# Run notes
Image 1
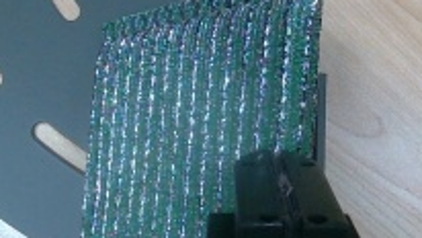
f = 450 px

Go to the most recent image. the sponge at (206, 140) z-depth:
0.138 meters
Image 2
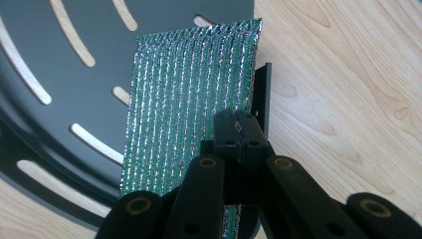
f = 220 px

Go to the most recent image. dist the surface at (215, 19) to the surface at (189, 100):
0.074 meters
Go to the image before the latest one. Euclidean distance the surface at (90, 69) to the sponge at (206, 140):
0.069 meters
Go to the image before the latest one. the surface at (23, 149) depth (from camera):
0.177 meters
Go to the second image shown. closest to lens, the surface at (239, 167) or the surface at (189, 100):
the surface at (239, 167)
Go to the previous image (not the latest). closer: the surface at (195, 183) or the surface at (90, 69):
the surface at (195, 183)
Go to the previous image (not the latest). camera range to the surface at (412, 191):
0.190 meters
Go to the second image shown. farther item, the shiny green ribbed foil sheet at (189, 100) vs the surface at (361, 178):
the surface at (361, 178)
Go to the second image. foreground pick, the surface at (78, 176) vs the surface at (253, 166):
the surface at (253, 166)
